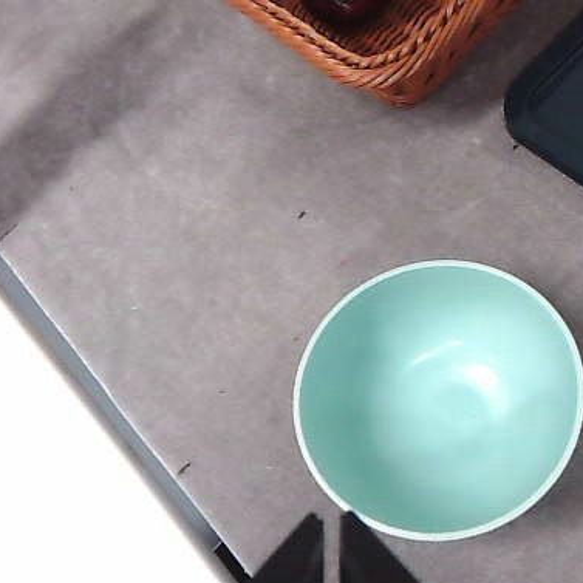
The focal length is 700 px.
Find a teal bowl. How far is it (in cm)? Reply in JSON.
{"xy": [441, 378], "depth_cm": 33.9}
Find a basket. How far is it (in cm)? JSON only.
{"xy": [399, 54], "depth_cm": 33.7}
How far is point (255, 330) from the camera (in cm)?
38.6
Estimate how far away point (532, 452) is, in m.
0.297
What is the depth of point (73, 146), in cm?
47.8
